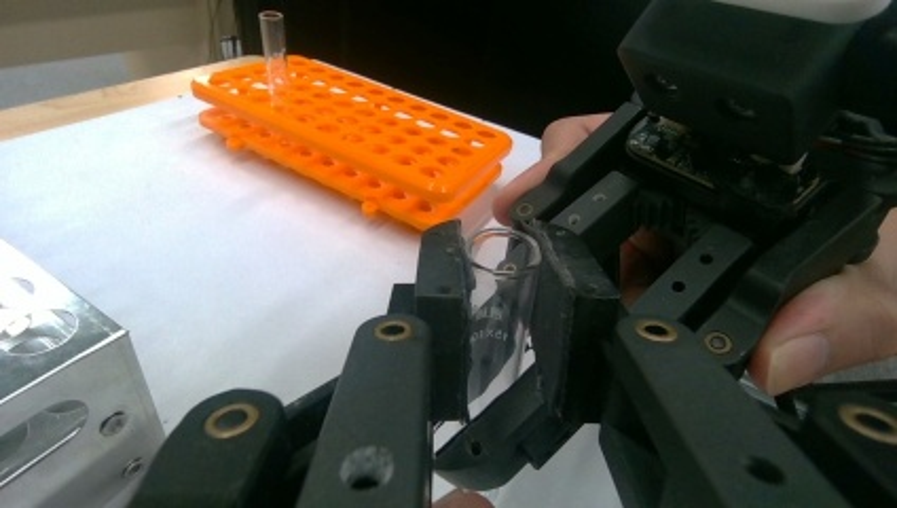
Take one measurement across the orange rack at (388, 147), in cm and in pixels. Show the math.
Real size ≈ 24.7 cm
Edge pixels: (193, 82), (482, 189)
Apparent size = √((482 - 193)² + (189 - 82)²) = 308 px
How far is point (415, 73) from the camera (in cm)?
123.6
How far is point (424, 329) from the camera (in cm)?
7.5
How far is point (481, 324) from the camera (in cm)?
9.5
